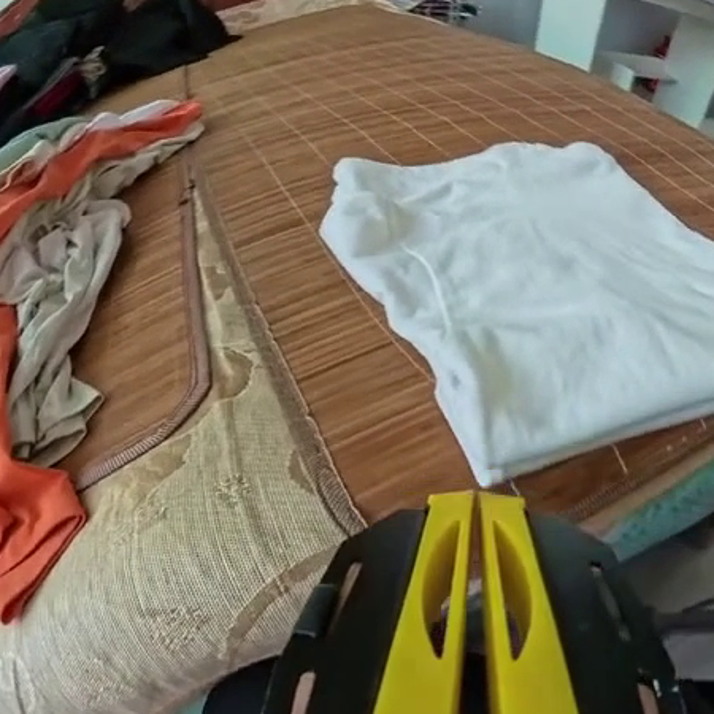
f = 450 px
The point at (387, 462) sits 258 millimeters from the camera.
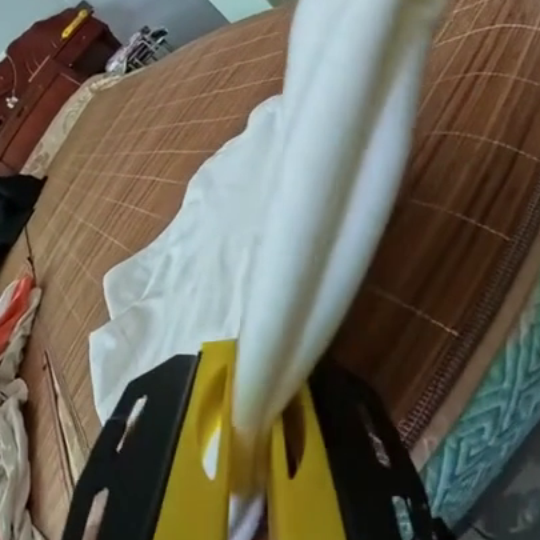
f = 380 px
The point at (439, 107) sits 288 millimeters from the camera.
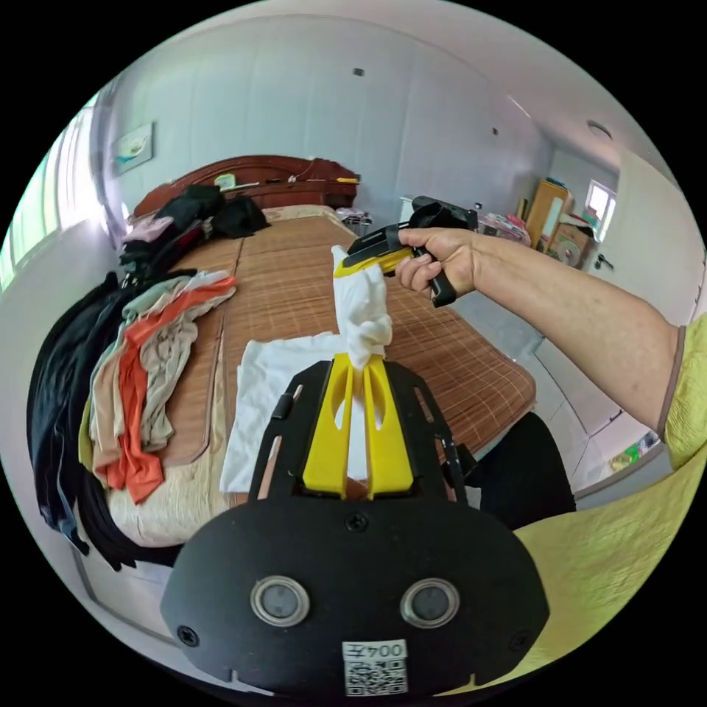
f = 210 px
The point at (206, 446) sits 361 millimeters from the camera.
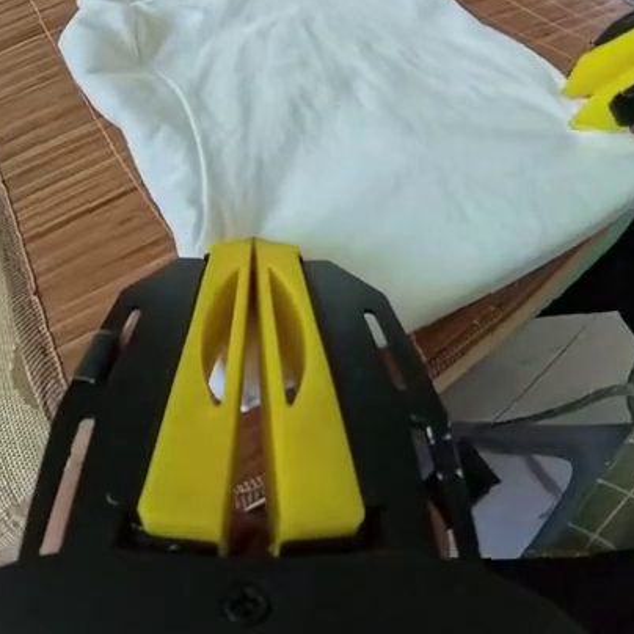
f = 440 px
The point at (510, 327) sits 261 millimeters from the camera.
